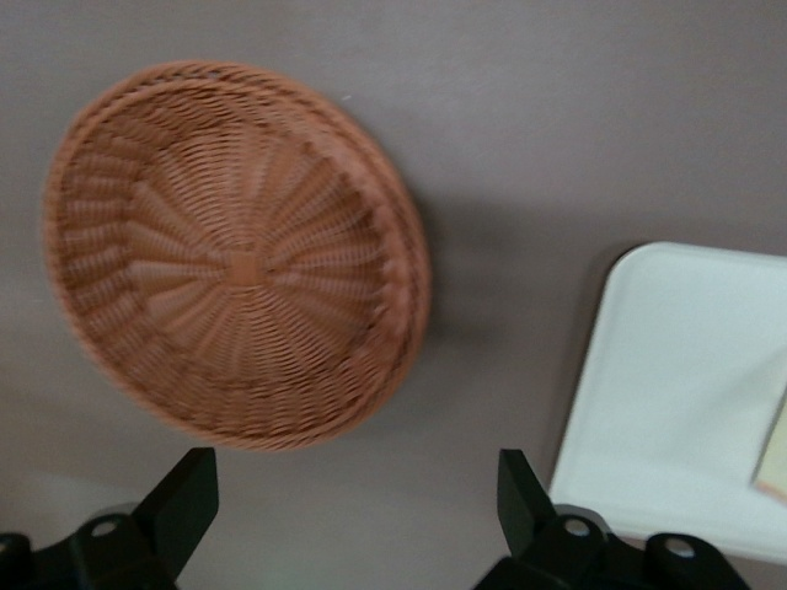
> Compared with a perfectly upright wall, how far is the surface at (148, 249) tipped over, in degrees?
89°
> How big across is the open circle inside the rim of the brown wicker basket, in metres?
0.274 meters
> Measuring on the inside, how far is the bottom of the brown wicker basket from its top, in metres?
0.046 meters
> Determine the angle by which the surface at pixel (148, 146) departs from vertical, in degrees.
31°
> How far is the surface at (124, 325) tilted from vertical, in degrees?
37°
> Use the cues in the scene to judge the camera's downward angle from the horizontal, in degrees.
70°
